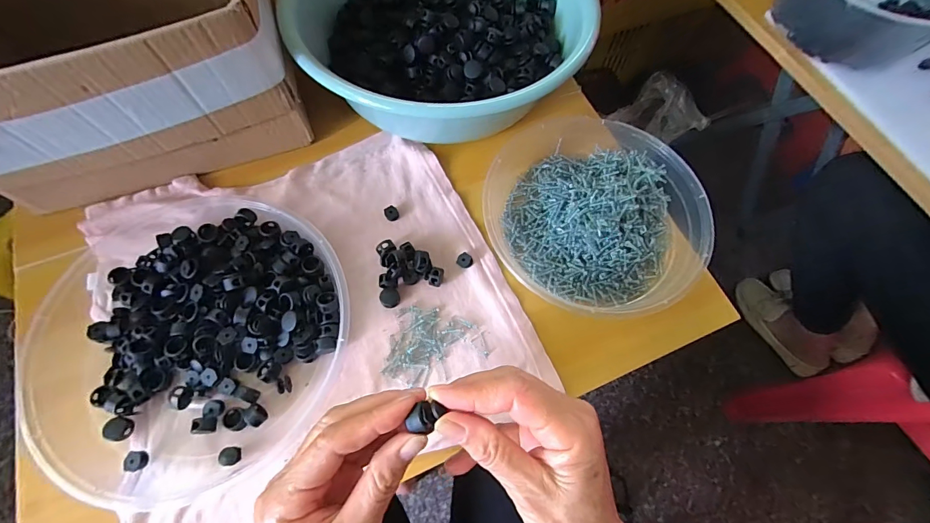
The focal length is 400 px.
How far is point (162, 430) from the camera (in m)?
0.305
